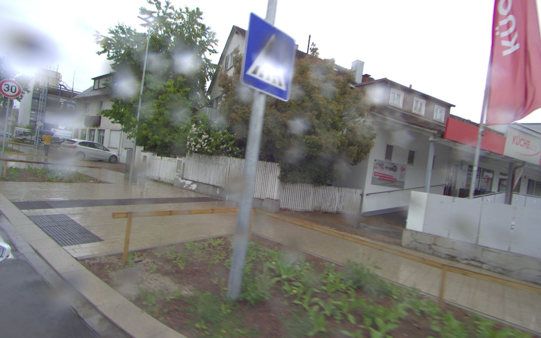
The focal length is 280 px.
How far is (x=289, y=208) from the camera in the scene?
9.88 m

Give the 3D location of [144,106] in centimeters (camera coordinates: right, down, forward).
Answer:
(-628, -331, 1371)

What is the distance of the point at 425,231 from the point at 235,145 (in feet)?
25.8

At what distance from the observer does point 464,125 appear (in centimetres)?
856

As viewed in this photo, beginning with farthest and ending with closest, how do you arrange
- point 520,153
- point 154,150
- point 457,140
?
point 154,150 > point 520,153 > point 457,140

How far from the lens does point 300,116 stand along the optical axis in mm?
8152

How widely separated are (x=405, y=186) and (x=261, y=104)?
434 inches

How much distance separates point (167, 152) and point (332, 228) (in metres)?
10.2

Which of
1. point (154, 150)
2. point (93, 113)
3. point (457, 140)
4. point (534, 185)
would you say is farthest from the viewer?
point (93, 113)

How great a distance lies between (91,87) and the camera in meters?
35.8

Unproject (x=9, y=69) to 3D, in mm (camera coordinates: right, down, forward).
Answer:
(-59636, -23310, 63188)

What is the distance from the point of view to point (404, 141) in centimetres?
1210

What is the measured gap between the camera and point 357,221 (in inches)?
378

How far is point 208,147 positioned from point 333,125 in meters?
4.97

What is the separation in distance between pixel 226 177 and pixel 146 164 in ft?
20.6

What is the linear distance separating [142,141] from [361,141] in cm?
1257

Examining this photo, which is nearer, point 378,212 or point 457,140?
point 457,140

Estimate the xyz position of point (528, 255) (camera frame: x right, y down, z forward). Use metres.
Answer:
(5.00, 1.48, 5.41)

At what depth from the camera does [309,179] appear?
9.90 m

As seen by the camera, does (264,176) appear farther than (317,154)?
Yes

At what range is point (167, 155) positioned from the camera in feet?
49.6

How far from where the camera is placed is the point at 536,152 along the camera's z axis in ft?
35.2

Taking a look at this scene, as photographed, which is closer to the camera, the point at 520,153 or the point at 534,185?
the point at 520,153
